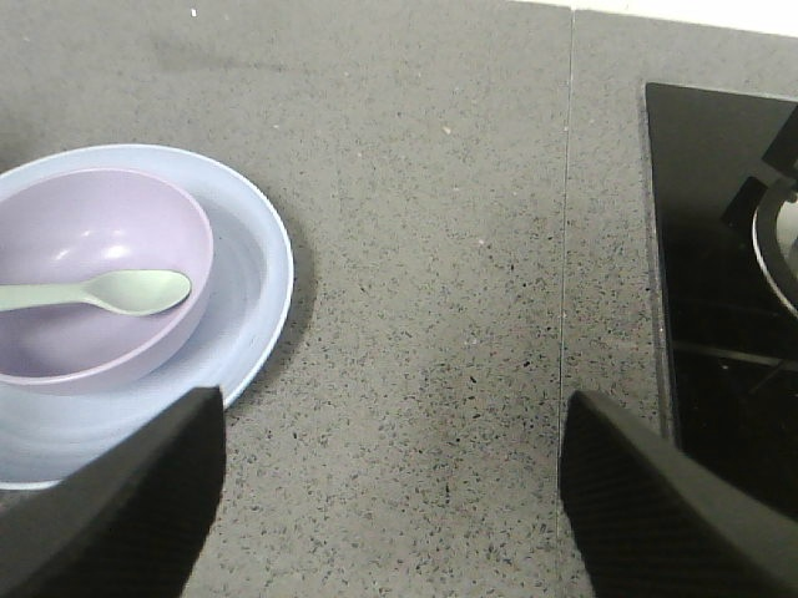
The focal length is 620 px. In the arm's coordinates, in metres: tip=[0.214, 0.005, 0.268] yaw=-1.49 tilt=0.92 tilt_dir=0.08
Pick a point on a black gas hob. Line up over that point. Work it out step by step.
Black gas hob: pixel (738, 329)
Spot straight below the gripper: (386, 564)
Error right in the image ≈ 0.206 m
Error up in the image ≈ 0.131 m
Image right, in the arm's axes = (cos(yaw), sin(yaw)) = (cos(-1.49), sin(-1.49)) = (0.081, -0.997)
Image up, in the arm's axes = (-sin(yaw), cos(yaw)) = (0.997, 0.081)
Move = error right * image right + error up * image up = 0.206 * (0.081, -0.997) + 0.131 * (0.997, 0.081) = (0.147, -0.195) m
New position = tip + move = (0.214, 0.005) + (0.147, -0.195) = (0.361, -0.190) m
Length of the move = sqrt(0.147^2 + (-0.195)^2) = 0.244 m
Lined up to begin with (within 0.02 m)? 0.244 >= 0.02, so no
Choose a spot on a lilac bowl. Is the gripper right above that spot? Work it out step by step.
Lilac bowl: pixel (72, 227)
Spot straight below the gripper: (386, 564)
Error right in the image ≈ -0.187 m
Error up in the image ≈ 0.177 m
Image right, in the arm's axes = (cos(yaw), sin(yaw)) = (cos(-1.49), sin(-1.49)) = (0.081, -0.997)
Image up, in the arm's axes = (-sin(yaw), cos(yaw)) = (0.997, 0.081)
Move = error right * image right + error up * image up = -0.187 * (0.081, -0.997) + 0.177 * (0.997, 0.081) = (0.161, 0.201) m
New position = tip + move = (0.214, 0.005) + (0.161, 0.201) = (0.375, 0.206) m
Length of the move = sqrt(0.161^2 + 0.201^2) = 0.258 m
Lined up (within 0.02 m)? 0.258 >= 0.02, so no
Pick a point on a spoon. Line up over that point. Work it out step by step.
Spoon: pixel (120, 292)
Spot straight below the gripper: (386, 564)
Error right in the image ≈ -0.151 m
Error up in the image ≈ 0.135 m
Image right, in the arm's axes = (cos(yaw), sin(yaw)) = (cos(-1.49), sin(-1.49)) = (0.081, -0.997)
Image up, in the arm's axes = (-sin(yaw), cos(yaw)) = (0.997, 0.081)
Move = error right * image right + error up * image up = -0.151 * (0.081, -0.997) + 0.135 * (0.997, 0.081) = (0.122, 0.161) m
New position = tip + move = (0.214, 0.005) + (0.122, 0.161) = (0.336, 0.166) m
Length of the move = sqrt(0.122^2 + 0.161^2) = 0.202 m
Lined up to begin with (within 0.02 m)? 0.202 >= 0.02, so no
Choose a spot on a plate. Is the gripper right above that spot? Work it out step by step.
Plate: pixel (51, 435)
Spot straight below the gripper: (386, 564)
Error right in the image ≈ -0.172 m
Error up in the image ≈ 0.058 m
Image right, in the arm's axes = (cos(yaw), sin(yaw)) = (cos(-1.49), sin(-1.49)) = (0.081, -0.997)
Image up, in the arm's axes = (-sin(yaw), cos(yaw)) = (0.997, 0.081)
Move = error right * image right + error up * image up = -0.172 * (0.081, -0.997) + 0.058 * (0.997, 0.081) = (0.044, 0.176) m
New position = tip + move = (0.214, 0.005) + (0.044, 0.176) = (0.258, 0.181) m
Length of the move = sqrt(0.044^2 + 0.176^2) = 0.181 m
Lined up (within 0.02 m)? 0.181 >= 0.02, so no
